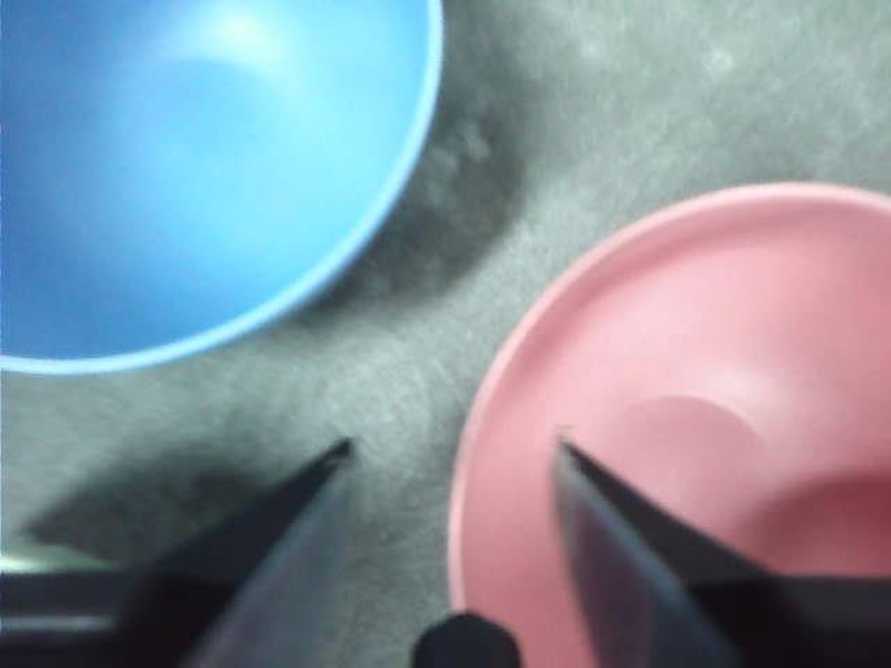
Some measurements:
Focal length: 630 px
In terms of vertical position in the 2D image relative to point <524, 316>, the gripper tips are further down.
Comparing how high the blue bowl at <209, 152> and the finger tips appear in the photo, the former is higher.
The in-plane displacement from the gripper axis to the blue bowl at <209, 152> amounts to 7.6 cm left and 5.4 cm up.
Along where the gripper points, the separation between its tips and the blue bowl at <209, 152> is 8.6 cm.
